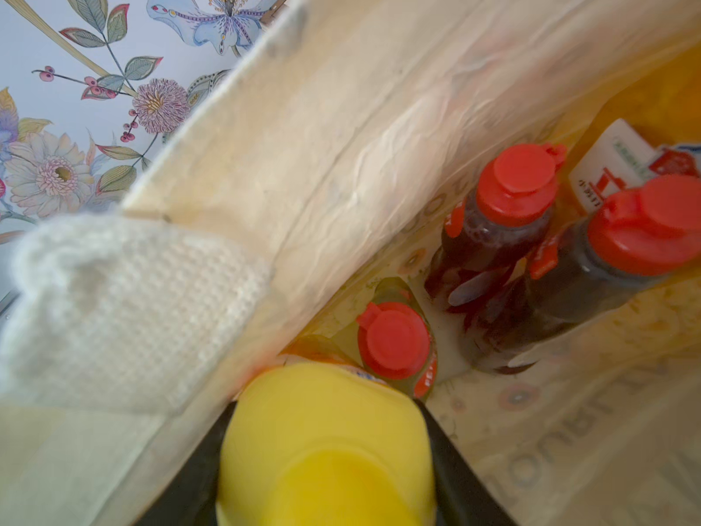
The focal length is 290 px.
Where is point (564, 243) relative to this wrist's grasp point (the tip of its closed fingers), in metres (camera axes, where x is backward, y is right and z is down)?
(-0.048, 0.106, -0.056)

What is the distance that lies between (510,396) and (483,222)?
0.547ft

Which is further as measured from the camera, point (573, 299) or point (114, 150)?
point (114, 150)

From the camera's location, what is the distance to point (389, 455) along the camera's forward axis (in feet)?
0.219

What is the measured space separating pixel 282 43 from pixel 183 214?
34 mm

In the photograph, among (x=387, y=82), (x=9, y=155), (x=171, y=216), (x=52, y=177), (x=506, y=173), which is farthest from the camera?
(x=52, y=177)

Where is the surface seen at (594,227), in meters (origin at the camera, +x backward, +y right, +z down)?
(-0.129, 0.098, -0.014)

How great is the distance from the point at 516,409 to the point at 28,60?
61.4 cm

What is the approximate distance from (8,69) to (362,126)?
0.504 meters

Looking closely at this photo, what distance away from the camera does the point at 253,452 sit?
0.063 meters

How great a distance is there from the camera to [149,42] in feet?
1.251

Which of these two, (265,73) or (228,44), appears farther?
(228,44)

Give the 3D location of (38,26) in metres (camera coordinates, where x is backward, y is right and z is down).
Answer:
(-0.298, -0.365, -0.257)

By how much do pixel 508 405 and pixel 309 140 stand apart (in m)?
0.258

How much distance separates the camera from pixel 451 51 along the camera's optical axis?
0.079 m

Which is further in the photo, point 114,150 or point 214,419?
point 114,150

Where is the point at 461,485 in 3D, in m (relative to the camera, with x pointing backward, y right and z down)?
(-0.067, 0.023, 0.044)

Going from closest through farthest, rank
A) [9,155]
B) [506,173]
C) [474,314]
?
[506,173] → [474,314] → [9,155]

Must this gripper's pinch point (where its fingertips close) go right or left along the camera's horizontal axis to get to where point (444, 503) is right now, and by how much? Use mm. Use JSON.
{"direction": "right", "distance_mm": 29}

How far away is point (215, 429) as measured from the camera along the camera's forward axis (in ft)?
0.250

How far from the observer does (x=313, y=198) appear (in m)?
0.072

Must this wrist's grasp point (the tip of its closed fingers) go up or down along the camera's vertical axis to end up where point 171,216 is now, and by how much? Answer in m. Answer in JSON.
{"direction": "up", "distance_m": 0.055}

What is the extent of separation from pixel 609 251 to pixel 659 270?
0.051ft

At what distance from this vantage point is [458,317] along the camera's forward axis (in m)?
0.284

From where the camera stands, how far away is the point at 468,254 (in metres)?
0.174

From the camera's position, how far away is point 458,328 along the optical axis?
11.20 inches

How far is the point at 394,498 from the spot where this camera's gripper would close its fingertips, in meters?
0.041
